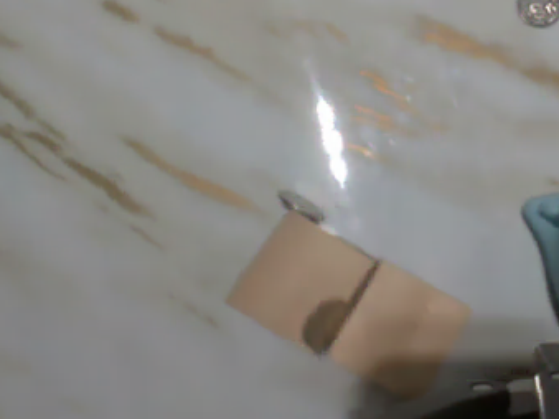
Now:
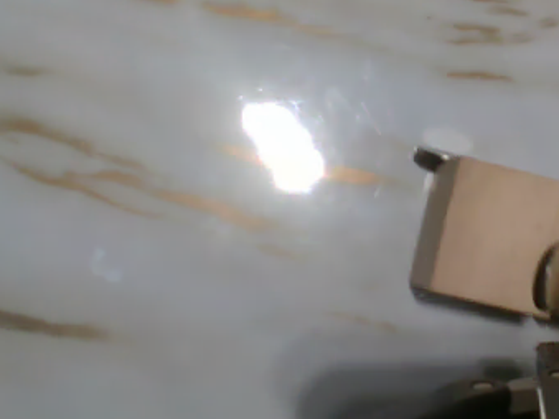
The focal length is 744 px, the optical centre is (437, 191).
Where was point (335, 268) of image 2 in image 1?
[187, 266]
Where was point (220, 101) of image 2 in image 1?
[143, 107]
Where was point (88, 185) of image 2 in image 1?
[20, 141]
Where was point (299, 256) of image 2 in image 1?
[161, 248]
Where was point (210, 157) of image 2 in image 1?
[120, 148]
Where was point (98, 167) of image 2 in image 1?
[32, 129]
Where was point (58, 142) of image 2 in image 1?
[10, 101]
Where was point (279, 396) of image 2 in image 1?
[107, 353]
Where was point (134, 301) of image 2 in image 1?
[23, 240]
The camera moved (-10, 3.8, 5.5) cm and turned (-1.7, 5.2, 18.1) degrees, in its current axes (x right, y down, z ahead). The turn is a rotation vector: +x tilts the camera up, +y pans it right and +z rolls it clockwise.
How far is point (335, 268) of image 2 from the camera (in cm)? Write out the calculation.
Match in image 1: (187, 266)
Lens distortion: small
Corrected for the turn = (187, 266) rotated by (1.7, -5.2, -18.1) degrees = (145, 333)
Parallax in x = 145 - 335 = -190 px
Pixels from centre = 145 - 437 = -292 px
Depth = (focal length × move right - pixels from centre × move ahead) / parallax = (744 × (-10) - (-292) × 5.5) / (-190) = (-7440 - (-1606)) / (-190) = -5834 / (-190) = 30.7 cm
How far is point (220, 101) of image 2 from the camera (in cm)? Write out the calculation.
Match in image 1: (143, 107)
Lens distortion: small
Corrected for the turn = (143, 107) rotated by (1.7, -5.2, -18.1) degrees = (46, 192)
Parallax in x = 46 - 220 = -174 px
Pixels from centre = 46 - 437 = -391 px
Depth = (focal length × move right - pixels from centre × move ahead) / parallax = (744 × (-10) - (-391) × 5.5) / (-174) = (-7440 - (-2150.5)) / (-174) = -5289.5 / (-174) = 30.4 cm
